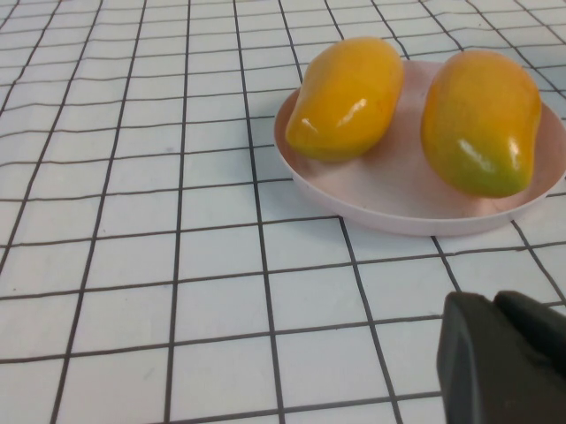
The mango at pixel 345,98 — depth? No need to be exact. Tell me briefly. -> Looks like 12in.
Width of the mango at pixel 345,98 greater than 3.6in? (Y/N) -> N
